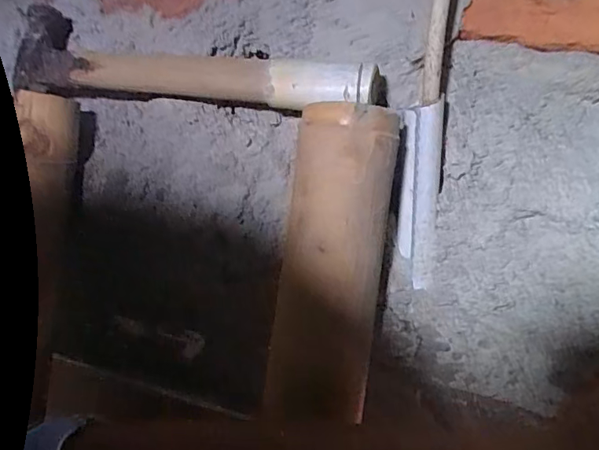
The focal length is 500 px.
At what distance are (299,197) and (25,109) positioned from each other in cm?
21.1

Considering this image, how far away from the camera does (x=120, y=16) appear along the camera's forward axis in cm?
40.6

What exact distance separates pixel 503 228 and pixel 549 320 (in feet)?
0.224

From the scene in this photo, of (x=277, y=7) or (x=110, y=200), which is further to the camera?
(x=110, y=200)

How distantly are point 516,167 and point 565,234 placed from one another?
0.181ft

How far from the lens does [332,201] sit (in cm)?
30.7

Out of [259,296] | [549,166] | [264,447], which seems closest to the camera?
[264,447]

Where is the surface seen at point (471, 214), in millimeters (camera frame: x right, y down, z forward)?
(118, -7, 344)

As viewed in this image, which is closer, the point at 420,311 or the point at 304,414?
the point at 304,414

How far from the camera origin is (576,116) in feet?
1.094

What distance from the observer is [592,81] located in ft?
1.053

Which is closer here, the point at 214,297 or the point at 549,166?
the point at 549,166

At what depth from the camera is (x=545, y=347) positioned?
33.7cm

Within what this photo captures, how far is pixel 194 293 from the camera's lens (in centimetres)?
41.7

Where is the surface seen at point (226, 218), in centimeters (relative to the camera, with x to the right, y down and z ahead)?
(-5.6, -0.5, 38.9)

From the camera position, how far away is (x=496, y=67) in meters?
0.337

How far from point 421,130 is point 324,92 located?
0.071 meters

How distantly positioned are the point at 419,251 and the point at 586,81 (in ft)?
0.497

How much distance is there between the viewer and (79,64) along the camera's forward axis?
0.380 meters

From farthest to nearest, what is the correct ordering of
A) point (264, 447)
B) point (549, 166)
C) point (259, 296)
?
point (259, 296) > point (549, 166) > point (264, 447)

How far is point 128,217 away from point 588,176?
1.120 feet

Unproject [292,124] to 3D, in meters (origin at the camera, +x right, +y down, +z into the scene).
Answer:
(-0.006, -0.077, 0.387)

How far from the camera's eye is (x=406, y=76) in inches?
14.30
